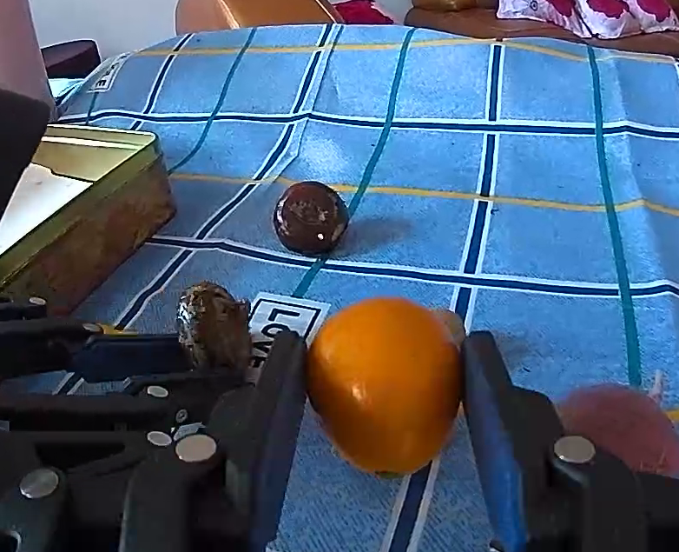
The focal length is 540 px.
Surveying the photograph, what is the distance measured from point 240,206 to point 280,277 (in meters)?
0.083

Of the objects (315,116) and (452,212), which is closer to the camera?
(452,212)

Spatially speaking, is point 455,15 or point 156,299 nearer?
point 156,299

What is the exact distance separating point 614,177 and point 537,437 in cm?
28.3

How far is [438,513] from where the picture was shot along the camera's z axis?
161 mm

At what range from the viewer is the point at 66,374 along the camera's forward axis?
0.727 feet

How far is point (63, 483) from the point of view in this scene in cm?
7.0

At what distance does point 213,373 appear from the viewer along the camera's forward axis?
0.618 feet

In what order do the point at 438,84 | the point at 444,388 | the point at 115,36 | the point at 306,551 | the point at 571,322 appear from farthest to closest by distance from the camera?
the point at 115,36
the point at 438,84
the point at 571,322
the point at 306,551
the point at 444,388

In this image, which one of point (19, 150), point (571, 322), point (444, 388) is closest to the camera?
point (19, 150)

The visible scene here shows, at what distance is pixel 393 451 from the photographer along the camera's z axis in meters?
0.107

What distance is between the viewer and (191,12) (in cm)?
153.1

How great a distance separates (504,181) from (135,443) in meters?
0.271

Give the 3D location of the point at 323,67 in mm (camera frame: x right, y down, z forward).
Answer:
(-15, -173, 422)

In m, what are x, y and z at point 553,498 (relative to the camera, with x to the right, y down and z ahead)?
(0.030, 0.034, 0.069)

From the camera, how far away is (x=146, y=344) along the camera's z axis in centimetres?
19.7

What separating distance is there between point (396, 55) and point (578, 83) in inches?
5.83

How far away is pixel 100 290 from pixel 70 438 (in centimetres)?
17.3

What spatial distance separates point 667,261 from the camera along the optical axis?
0.784 ft

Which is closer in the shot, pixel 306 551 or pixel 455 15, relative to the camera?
pixel 306 551

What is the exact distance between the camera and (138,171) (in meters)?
0.293

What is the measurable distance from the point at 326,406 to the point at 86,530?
2.27 inches

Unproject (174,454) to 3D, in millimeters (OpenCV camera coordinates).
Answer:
(-26, 28, 78)
